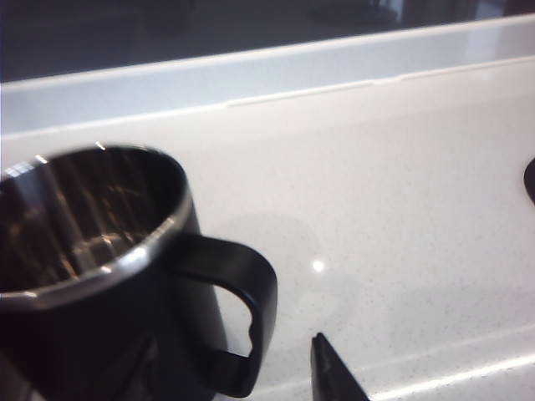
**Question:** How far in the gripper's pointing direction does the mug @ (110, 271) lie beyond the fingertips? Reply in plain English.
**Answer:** Only counting the approach direction, the mug @ (110, 271) is forward of the fingertip plane by 0.020 metres.

